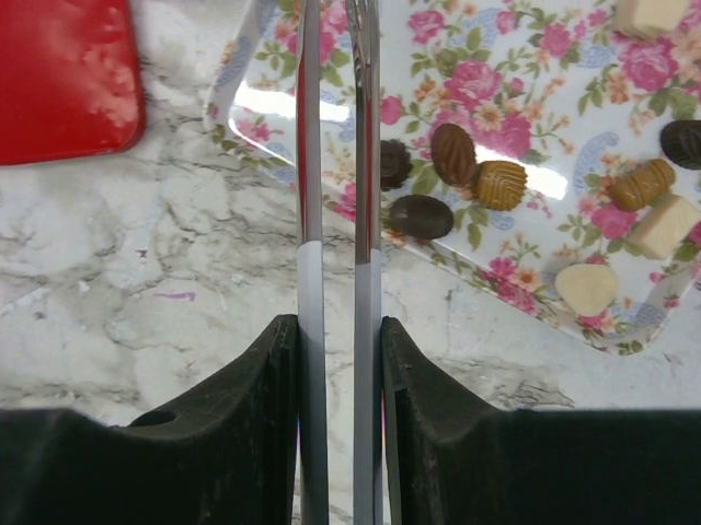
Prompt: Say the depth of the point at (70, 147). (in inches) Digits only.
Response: 11.2

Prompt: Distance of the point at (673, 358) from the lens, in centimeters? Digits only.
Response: 29.4

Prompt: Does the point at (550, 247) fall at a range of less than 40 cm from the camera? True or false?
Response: True.

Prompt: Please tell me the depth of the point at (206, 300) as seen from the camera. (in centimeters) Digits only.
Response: 30.3

